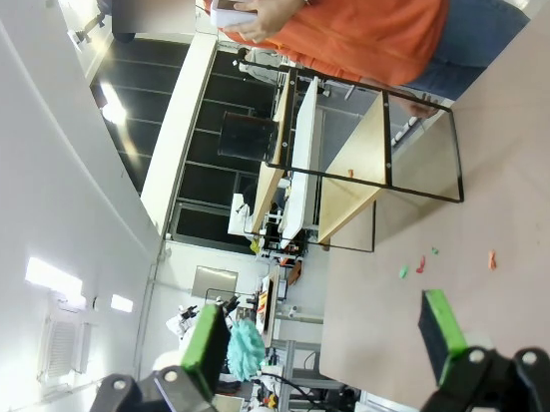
### Tell me whether the spot at (160, 104) is closer to the camera than the shelf at pixel (360, 159). (yes/no)
No.

### The spot at (88, 330) is how far from the camera?
Around 3.06 meters.

### How far does the shelf at pixel (360, 159) sit from the spot at (168, 52)?
Around 4.87 meters.

### what is distance of the spot at (47, 125) to the camera
Around 2.14 meters.

### how far between the spot at (160, 104) and the spot at (373, 292)
Around 4.43 meters.

### In this picture, how far from the camera is the spot at (373, 292)?
Around 0.96 meters.

### What depth would a depth sensor at the camera report for the spot at (10, 141)?
Around 1.77 meters.

